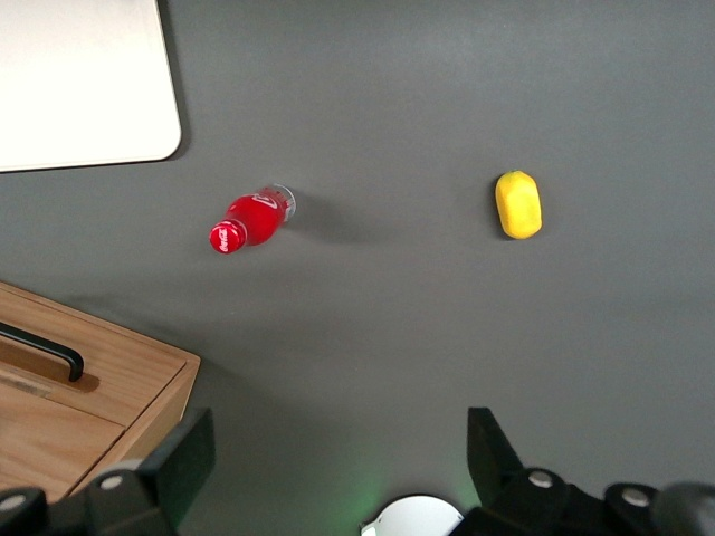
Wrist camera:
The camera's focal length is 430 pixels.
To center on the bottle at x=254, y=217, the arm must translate left.
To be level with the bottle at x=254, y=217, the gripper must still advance 266 millimetres.
